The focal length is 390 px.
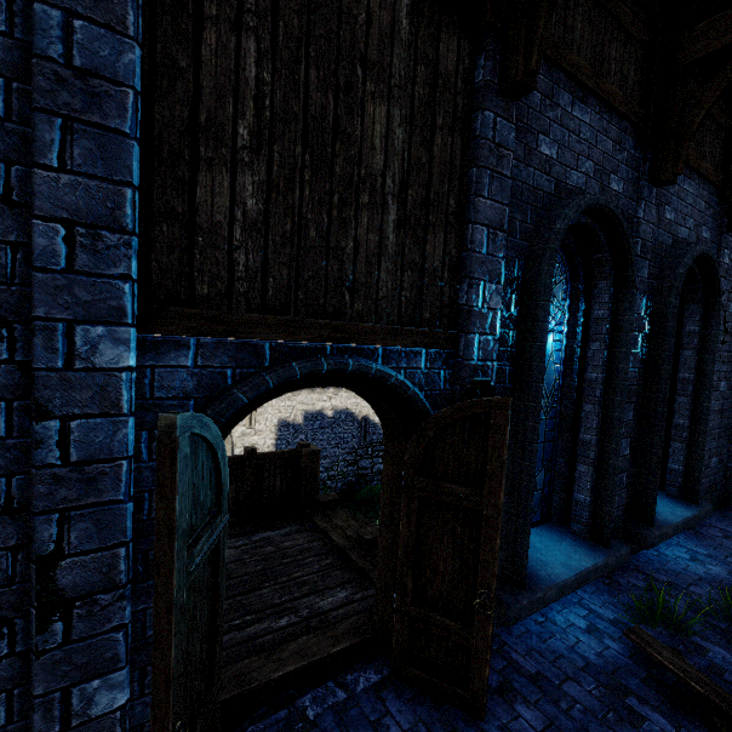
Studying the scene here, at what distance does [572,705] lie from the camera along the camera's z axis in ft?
11.0

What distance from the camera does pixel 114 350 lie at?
2061mm

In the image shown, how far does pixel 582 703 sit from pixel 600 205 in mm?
4759

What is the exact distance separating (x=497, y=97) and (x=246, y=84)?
7.33ft

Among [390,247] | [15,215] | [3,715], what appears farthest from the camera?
[390,247]

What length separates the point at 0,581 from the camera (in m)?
1.95

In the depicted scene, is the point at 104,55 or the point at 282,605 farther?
the point at 282,605

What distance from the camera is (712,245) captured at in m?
6.55

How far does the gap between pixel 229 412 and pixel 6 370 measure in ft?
3.54

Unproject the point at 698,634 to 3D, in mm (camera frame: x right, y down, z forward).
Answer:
(3600, 2907, 4178)

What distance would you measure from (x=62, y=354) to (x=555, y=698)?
4615mm

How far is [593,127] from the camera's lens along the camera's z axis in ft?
14.3

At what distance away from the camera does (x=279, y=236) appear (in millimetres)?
2621

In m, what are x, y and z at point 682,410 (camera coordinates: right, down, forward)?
(5.38, 0.75, 6.55)

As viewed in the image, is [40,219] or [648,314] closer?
[40,219]

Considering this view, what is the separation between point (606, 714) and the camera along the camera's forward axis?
329cm

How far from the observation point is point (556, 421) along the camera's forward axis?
5.20 metres

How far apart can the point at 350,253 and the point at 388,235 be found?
1.28 feet

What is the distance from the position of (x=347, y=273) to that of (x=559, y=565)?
406cm

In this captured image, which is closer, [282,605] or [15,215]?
[15,215]

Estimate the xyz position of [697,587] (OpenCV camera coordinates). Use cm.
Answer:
(446, 298, 520)

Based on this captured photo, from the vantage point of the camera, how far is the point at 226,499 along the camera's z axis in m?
2.55

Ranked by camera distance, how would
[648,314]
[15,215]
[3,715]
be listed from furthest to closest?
1. [648,314]
2. [3,715]
3. [15,215]
